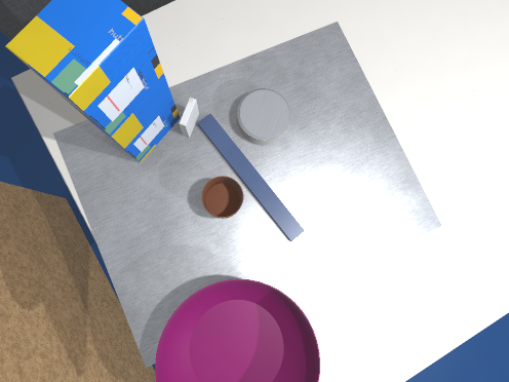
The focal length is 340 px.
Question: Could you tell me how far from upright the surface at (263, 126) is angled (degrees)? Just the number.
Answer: 90

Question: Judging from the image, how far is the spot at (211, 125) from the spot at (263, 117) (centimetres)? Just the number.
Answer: 8.4

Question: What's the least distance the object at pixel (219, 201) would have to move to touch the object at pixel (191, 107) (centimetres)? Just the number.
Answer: 8.6

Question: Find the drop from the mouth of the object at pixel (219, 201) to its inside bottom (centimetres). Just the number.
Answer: 4.7

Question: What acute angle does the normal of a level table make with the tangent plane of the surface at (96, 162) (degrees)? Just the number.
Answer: 90

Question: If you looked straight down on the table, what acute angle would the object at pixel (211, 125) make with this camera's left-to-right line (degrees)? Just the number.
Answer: 51

